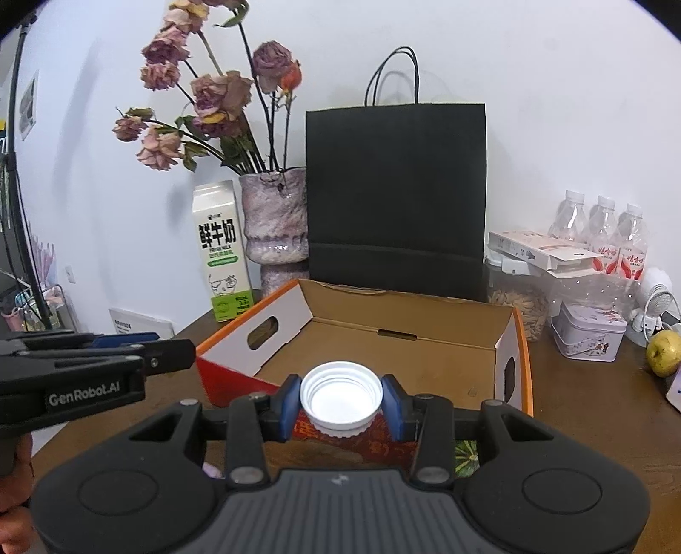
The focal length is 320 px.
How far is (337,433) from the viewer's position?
0.128 meters

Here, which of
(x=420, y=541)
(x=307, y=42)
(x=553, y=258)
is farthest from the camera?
(x=307, y=42)

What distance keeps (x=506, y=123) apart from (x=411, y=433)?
49.3 cm

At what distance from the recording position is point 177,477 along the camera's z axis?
5.0 cm

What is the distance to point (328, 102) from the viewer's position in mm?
464

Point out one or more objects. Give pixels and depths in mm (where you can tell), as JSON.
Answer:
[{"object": "green apple", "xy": [664, 347]}, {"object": "small tin", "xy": [589, 337], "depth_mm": 340}, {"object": "white screw cap", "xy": [340, 394], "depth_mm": 138}]

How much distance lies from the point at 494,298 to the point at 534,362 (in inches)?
4.27

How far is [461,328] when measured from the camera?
40.9cm

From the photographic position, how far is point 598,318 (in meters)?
0.337

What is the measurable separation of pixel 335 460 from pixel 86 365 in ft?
0.761

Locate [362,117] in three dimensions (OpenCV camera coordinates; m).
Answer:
(0.027, -0.253, 0.368)

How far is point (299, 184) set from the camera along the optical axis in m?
0.452

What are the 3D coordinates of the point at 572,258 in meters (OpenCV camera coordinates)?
(0.271, -0.057, 0.298)

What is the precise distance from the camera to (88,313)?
1.138m

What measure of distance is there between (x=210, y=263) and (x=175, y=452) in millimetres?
469

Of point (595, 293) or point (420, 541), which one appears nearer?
point (420, 541)

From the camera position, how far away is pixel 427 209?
0.385 m

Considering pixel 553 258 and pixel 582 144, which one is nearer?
pixel 553 258
